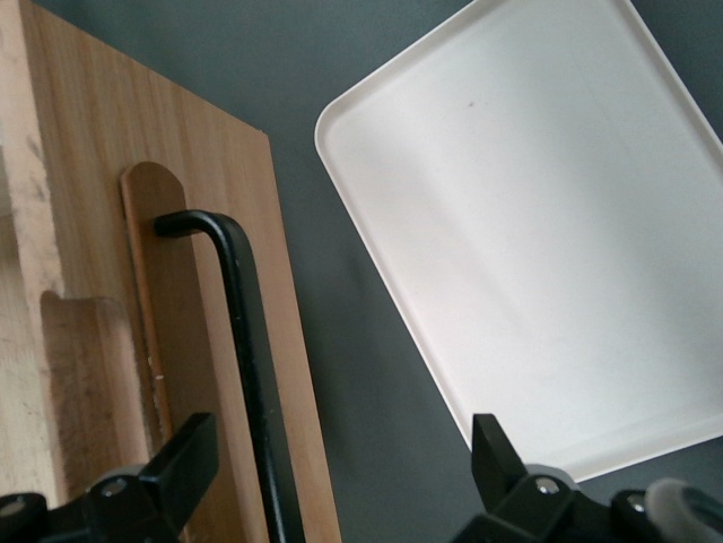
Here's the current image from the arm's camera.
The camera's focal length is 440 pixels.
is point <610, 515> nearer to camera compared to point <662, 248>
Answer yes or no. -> Yes.
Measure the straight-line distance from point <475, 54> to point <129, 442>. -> 368 mm.
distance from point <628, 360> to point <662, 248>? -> 90 mm.
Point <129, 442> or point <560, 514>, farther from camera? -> Point <129, 442>.
